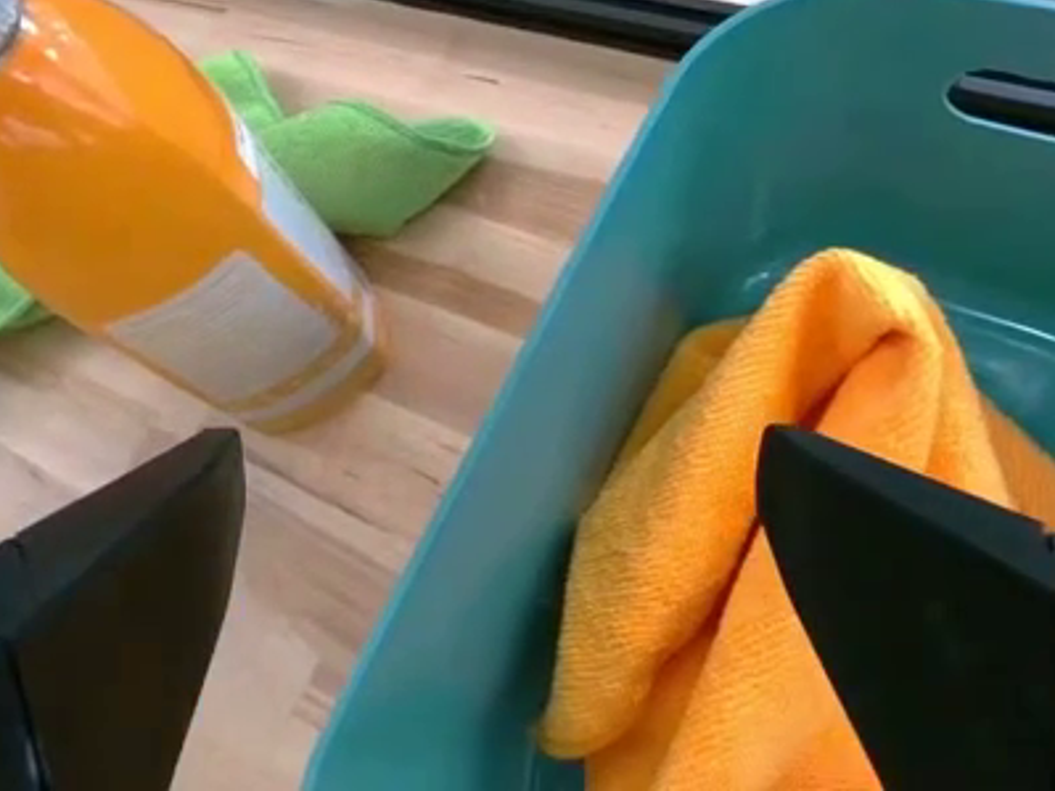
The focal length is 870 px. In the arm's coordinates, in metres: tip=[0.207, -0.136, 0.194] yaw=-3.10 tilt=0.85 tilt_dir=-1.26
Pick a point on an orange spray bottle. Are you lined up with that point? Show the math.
Orange spray bottle: pixel (112, 183)
Where the gripper would land if lowered straight down: (627, 607)
Error right in the picture ≈ -0.107 m
Error up in the picture ≈ 0.093 m
Picture right, in the arm's axes = (cos(yaw), sin(yaw)) = (cos(-3.10), sin(-3.10)) = (-0.999, -0.042)
Picture up, in the arm's axes = (-sin(yaw), cos(yaw)) = (0.042, -0.999)
Move = error right × picture right + error up × picture up = -0.107 × (-0.999, -0.042) + 0.093 × (0.042, -0.999) = (0.111, -0.088) m
New position = tip + move = (0.207, -0.136) + (0.111, -0.088) = (0.318, -0.224) m
Distance to move = √(0.111² + (-0.088)²) = 0.142 m
Lined up (within 0.02 m)? 0.142 ≥ 0.02, so no
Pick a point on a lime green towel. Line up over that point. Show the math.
Lime green towel: pixel (371, 165)
Where the gripper would land if lowered straight down: (627, 607)
Error right in the picture ≈ -0.087 m
Error up in the picture ≈ 0.178 m
Picture right, in the arm's axes = (cos(yaw), sin(yaw)) = (cos(-3.10), sin(-3.10)) = (-0.999, -0.042)
Picture up, in the arm's axes = (-sin(yaw), cos(yaw)) = (0.042, -0.999)
Move = error right × picture right + error up × picture up = -0.087 × (-0.999, -0.042) + 0.178 × (0.042, -0.999) = (0.094, -0.174) m
New position = tip + move = (0.207, -0.136) + (0.094, -0.174) = (0.301, -0.310) m
Distance to move = √(0.094² + (-0.174)²) = 0.198 m
Lined up before the move (within 0.02 m)? 0.198 ≥ 0.02, so no
